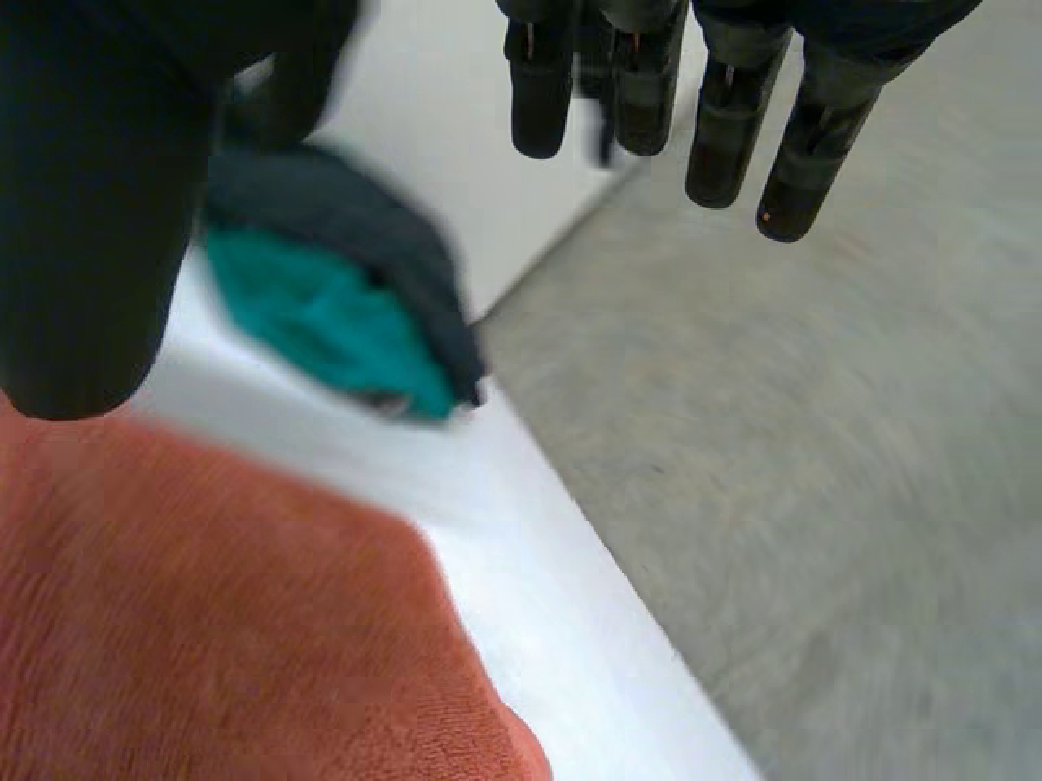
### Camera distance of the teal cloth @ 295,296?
It's roughly 45.1 cm from the lens.

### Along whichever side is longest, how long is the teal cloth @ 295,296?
That's around 22.5 cm.

